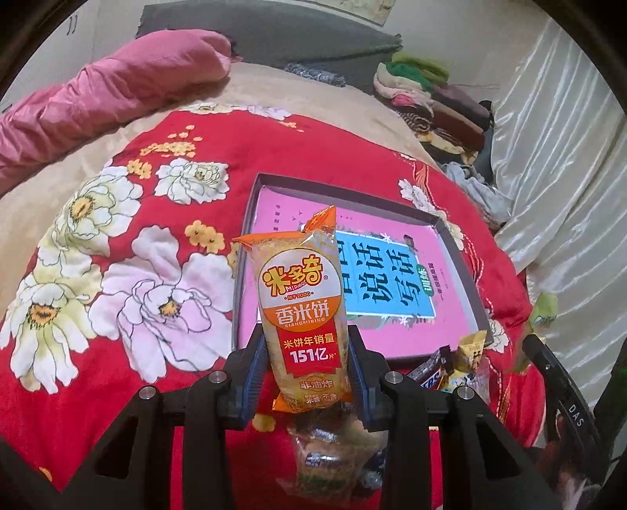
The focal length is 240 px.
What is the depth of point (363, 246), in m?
0.300
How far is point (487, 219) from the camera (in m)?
1.153
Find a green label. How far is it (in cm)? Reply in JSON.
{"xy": [423, 273], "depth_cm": 30.5}
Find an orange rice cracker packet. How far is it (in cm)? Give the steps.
Location: (297, 271)
Edges: (262, 321), (344, 303)
Apparent size = sqrt((344 - 262)^2 + (321 - 303)^2) = 84 px
Actual size: about 3.6 cm
Distance from the camera = focal length * actual size / apparent size = 240 * 3.6 / 84 = 10.3 cm
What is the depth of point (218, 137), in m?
0.364
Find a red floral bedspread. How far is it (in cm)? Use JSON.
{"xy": [122, 301], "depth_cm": 16.8}
